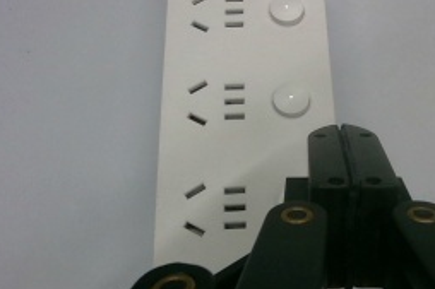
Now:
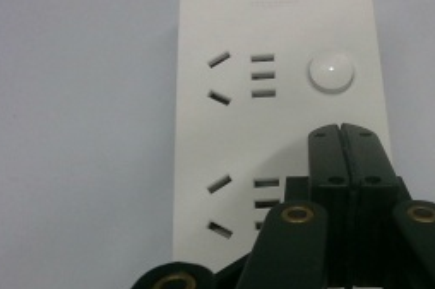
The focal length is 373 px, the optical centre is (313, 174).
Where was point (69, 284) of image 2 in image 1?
[70, 182]
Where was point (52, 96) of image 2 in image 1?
[60, 37]
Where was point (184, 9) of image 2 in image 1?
out of view
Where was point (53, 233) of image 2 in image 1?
[58, 142]
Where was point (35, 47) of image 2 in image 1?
out of view
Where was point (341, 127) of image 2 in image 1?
on the gripper
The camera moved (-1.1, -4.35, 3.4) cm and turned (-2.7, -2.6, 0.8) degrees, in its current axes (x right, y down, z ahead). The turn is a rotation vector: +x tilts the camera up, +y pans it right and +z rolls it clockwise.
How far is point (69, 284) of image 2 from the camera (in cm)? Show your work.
Match in image 1: (70, 182)
Lens distortion: small
Without the rotation = (70, 182) rotated by (2.7, 2.6, -0.8) degrees = (93, 168)
Shift in y = 168 - 284 = -116 px
Pixels from centre = 168 - 174 = -6 px
Depth = (focal length * move down - pixels from centre * move ahead) / shift = (373 * (-4.35) - (-6) * 3.4) / (-116) = (-1622.55 - (-20.4)) / (-116) = -1602.15 / (-116) = 13.8 cm
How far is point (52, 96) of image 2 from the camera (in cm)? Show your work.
Match in image 1: (60, 37)
Lens distortion: small
Without the rotation = (60, 37) rotated by (2.7, 2.6, -0.8) degrees = (78, 24)
Shift in y = 24 - 96 = -72 px
Pixels from centre = 24 - 174 = -150 px
Depth = (focal length * move down - pixels from centre * move ahead) / shift = (373 * (-4.35) - (-150) * 3.4) / (-72) = (-1622.55 - (-510)) / (-72) = -1112.55 / (-72) = 15.5 cm
